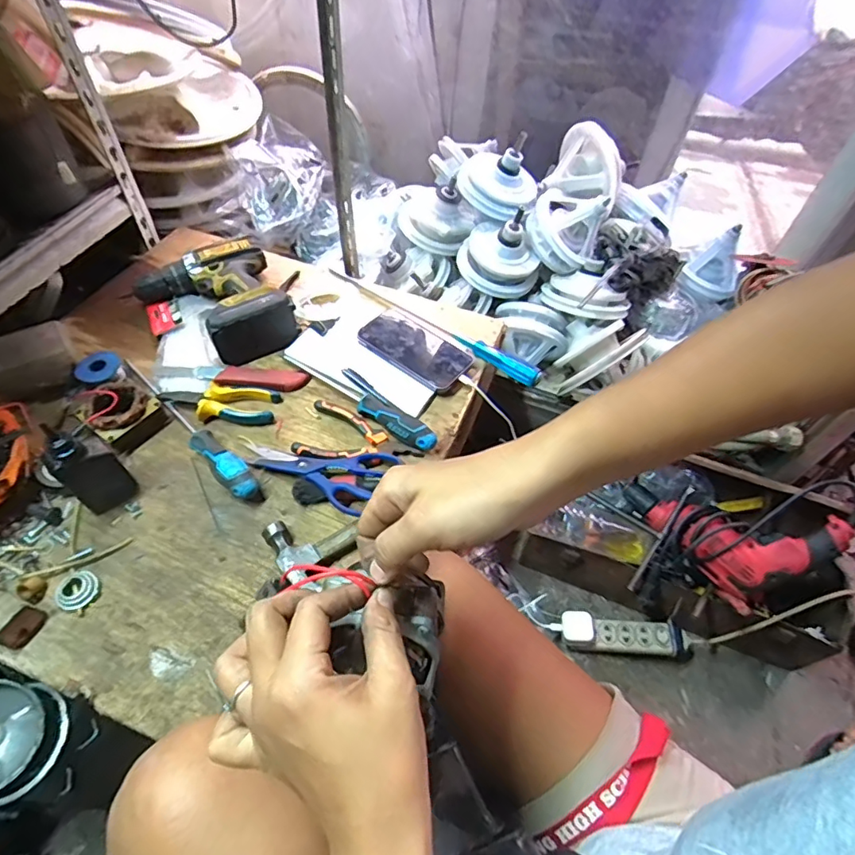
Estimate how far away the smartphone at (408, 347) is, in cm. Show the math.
Edges: (369, 321), (460, 377)
Physical size across the view ≈ 15.3 cm
Apparent size = √((460 − 369)² + (377 − 321)²) = 107 px
Focal length ≈ 520 px
Depth = focal length × physical size / apparent size = 520 × 15.3 / 107 = 74.4 cm
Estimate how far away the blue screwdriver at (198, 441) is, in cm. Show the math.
Edges: (123, 363), (262, 502)
Physical size across the view ≈ 24.4 cm
Apparent size = √((262 − 123)² + (502 − 363)²) = 197 px
Depth = focal length × physical size / apparent size = 520 × 24.4 / 197 = 64.4 cm
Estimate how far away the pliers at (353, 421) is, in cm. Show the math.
Edges: (293, 442), (388, 441)
Physical size across the view ≈ 11.8 cm
Apparent size = √((388 − 293)² + (442 − 441)²) = 95 px
Depth = focal length × physical size / apparent size = 520 × 11.8 / 95 = 64.6 cm
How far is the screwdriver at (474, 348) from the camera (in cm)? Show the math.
Edges: (329, 272), (540, 376)
Physical size across the view ≈ 35.2 cm
Apparent size = √((540 − 329)² + (376 − 272)²) = 235 px
Depth = focal length × physical size / apparent size = 520 × 35.2 / 235 = 77.9 cm
